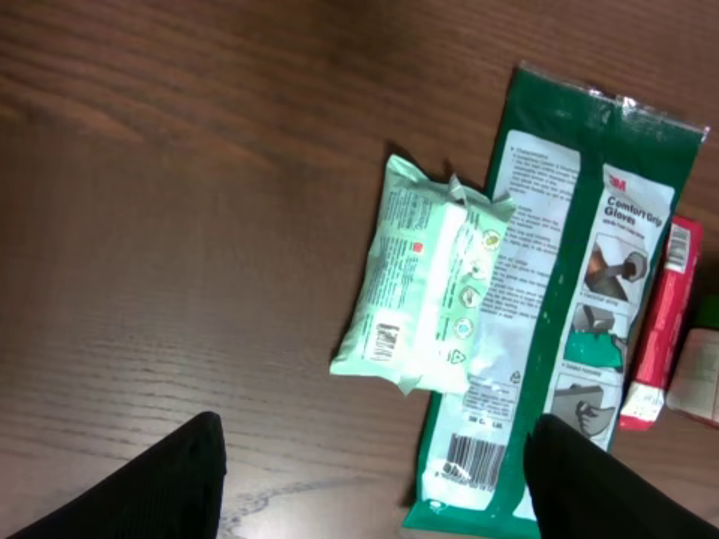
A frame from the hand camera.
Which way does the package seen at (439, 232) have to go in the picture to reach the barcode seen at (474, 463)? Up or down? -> down
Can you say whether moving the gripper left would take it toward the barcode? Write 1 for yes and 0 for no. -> 0
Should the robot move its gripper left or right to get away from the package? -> left
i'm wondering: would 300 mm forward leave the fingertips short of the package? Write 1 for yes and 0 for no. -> 0
